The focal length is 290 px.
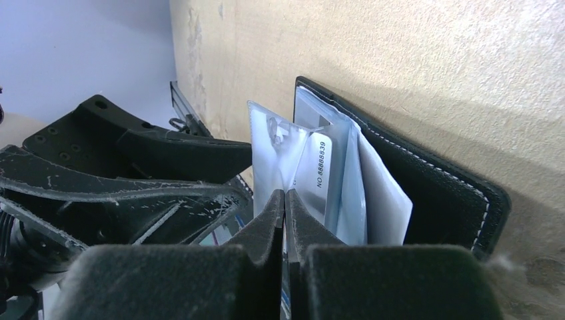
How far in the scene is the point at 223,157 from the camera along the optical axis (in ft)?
0.639

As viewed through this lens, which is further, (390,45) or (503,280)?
(390,45)

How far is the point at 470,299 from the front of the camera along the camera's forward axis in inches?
1.18

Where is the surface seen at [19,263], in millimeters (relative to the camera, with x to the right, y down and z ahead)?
(-179, 66, 191)

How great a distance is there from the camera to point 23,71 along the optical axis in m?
0.552

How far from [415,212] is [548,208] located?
0.047 metres

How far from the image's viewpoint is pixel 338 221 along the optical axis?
149mm

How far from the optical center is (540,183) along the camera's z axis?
0.297 feet

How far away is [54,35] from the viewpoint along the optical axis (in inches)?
21.54

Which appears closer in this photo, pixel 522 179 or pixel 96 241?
pixel 522 179

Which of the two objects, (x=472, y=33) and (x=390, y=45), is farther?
(x=390, y=45)

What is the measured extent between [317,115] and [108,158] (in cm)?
14.2

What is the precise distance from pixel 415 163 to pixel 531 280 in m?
0.056

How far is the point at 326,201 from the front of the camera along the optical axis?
0.140m

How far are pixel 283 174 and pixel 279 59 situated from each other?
11.1 centimetres

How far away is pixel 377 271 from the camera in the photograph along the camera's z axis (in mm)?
32

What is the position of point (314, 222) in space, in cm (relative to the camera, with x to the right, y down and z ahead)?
(0.9, 1.9, 9.7)

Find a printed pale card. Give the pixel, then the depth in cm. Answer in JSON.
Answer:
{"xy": [320, 175], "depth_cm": 13.9}
